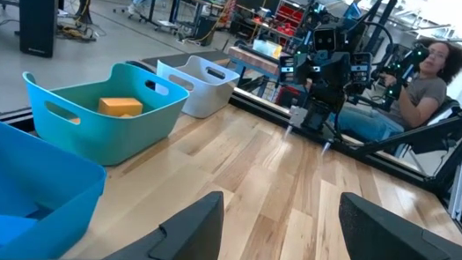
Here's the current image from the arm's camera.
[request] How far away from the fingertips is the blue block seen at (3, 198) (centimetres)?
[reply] 28.7 cm from the fingertips.
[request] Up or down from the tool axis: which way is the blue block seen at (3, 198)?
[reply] It's down in the gripper's frame.
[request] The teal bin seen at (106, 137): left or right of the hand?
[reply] Going by the photo, left.
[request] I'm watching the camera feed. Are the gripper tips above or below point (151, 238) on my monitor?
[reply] The gripper tips appear above point (151, 238) in the photo.
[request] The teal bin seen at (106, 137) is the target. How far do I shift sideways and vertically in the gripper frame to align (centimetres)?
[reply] Go 19.1 cm to the left and 3.7 cm down.
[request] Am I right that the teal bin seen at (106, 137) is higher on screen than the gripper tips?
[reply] Yes.
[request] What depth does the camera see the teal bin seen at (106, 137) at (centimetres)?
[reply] 33.2 cm, roughly.
